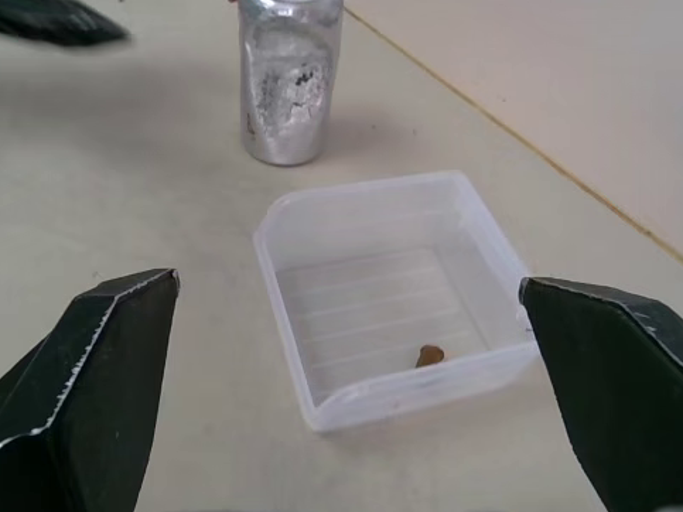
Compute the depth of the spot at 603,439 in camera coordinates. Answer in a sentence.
I'd say 8.2 cm.

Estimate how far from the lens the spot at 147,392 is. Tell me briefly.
Close to 8.5 cm.

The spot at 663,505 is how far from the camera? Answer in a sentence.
Its depth is about 7.1 cm.

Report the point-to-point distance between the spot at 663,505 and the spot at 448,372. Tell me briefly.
Looks like 15.2 cm.

